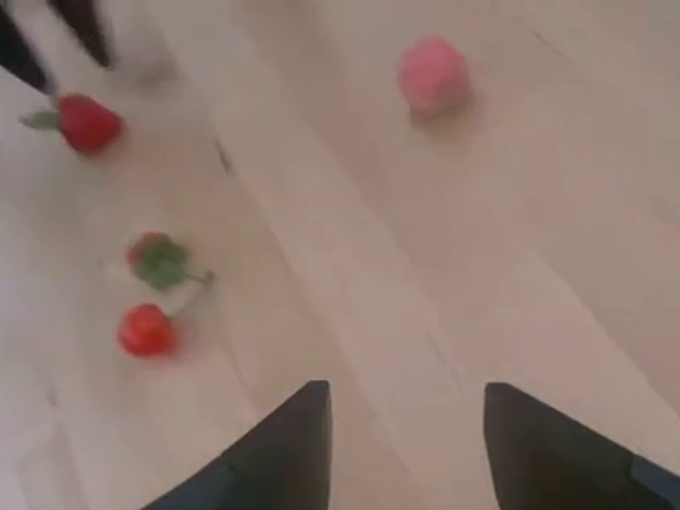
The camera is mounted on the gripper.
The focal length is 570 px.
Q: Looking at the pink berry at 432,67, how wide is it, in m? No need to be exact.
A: 0.03 meters.
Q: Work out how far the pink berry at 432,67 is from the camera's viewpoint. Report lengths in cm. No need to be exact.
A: 26 centimeters.
